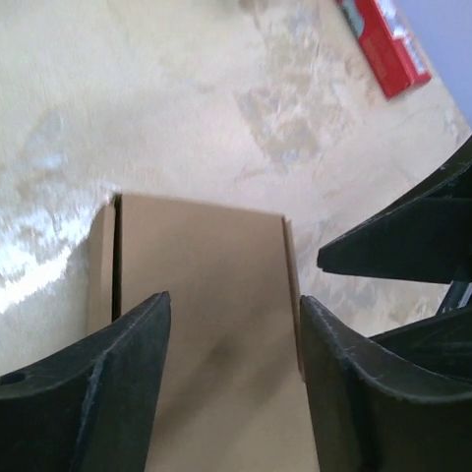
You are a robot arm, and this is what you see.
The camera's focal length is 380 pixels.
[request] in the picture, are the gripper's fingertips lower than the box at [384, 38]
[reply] yes
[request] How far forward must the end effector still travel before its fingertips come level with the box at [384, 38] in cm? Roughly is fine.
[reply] 39
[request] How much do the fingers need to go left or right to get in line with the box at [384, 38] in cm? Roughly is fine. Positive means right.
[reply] +16
